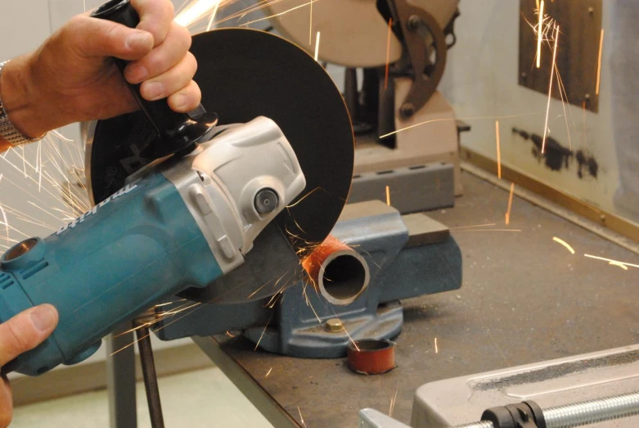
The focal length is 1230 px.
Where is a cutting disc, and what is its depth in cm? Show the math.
Position in the image: (246, 97)
Endpoints: (96, 122), (352, 132)
Apparent span = √((352 − 96)² + (132 − 122)²) = 256 px
Real span ≈ 22.2 cm
Distance from the camera = focal length × real span / apparent span = 1230 × 22.2 / 256 = 106.7 cm
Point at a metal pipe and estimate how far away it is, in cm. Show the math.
Position in the image: (337, 272)
Endpoints: (317, 248), (358, 296)
Apparent span = √((358 − 317)² + (296 − 248)²) = 63 px
Real span ≈ 6.1 cm
Distance from the camera = focal length × real span / apparent span = 1230 × 6.1 / 63 = 119.1 cm
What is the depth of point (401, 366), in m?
1.177
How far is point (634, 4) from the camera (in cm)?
146.7
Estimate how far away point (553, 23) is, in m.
1.604
